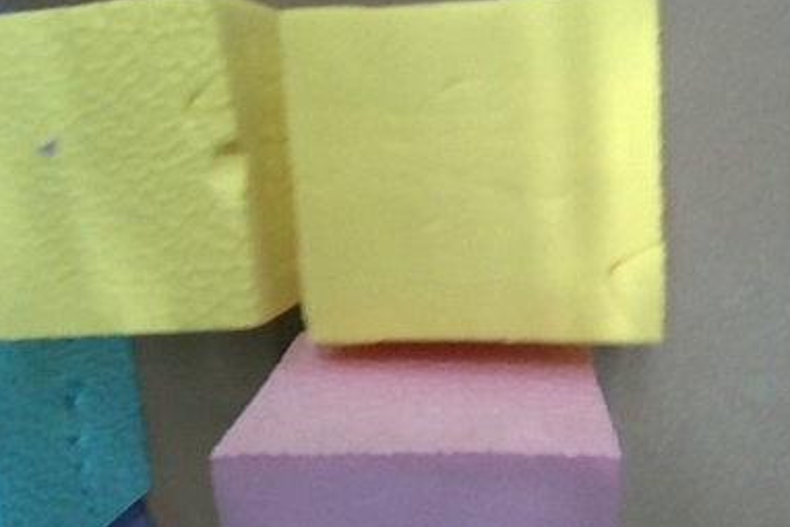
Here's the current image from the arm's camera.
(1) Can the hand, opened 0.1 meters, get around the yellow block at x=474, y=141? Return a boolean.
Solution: true
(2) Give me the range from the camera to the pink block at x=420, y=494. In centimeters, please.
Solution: 11.6 centimeters
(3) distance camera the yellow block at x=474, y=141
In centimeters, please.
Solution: 13.1 centimeters
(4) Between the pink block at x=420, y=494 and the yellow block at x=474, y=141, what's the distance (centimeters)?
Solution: 5.6 centimeters
